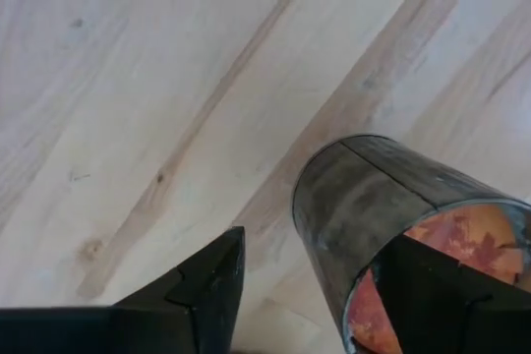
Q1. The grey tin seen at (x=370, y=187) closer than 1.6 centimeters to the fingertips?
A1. No

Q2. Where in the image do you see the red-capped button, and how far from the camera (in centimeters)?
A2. I don't see a red-capped button.

